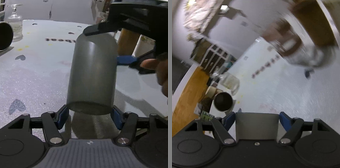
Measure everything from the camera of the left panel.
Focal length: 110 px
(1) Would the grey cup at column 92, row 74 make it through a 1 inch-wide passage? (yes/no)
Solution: no
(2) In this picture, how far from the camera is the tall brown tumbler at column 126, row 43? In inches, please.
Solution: ~14.3 inches
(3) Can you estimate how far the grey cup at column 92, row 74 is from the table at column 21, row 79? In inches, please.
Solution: ~5.9 inches
